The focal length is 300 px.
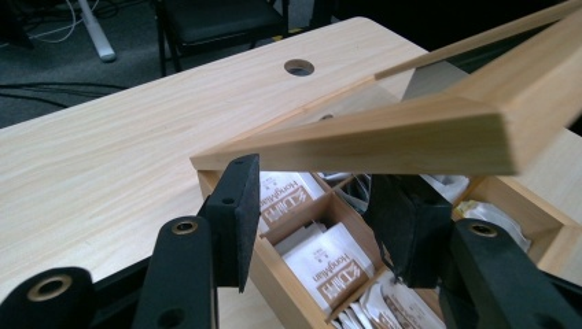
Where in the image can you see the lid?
(385, 141)

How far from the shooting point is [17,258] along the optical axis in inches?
10.20

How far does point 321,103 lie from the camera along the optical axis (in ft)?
1.000

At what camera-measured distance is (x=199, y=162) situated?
0.240 m

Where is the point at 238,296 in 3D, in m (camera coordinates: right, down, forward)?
(-0.046, 0.114, 0.255)

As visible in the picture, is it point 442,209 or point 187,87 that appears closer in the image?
point 442,209

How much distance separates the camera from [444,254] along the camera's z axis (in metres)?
0.074

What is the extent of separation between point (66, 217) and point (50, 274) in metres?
0.291

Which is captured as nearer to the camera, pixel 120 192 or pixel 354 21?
pixel 120 192

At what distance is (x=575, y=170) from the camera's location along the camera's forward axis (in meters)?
0.389

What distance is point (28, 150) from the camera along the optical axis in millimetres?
333

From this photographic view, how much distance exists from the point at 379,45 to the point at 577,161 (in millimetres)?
348

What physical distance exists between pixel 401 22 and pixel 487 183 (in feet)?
3.593

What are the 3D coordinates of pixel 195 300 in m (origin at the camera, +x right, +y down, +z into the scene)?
(-0.016, 0.023, 0.050)

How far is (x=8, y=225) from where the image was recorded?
0.908 ft

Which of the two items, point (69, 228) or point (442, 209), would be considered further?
point (69, 228)

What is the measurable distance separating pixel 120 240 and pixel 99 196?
60 mm

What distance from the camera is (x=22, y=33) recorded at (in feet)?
4.093
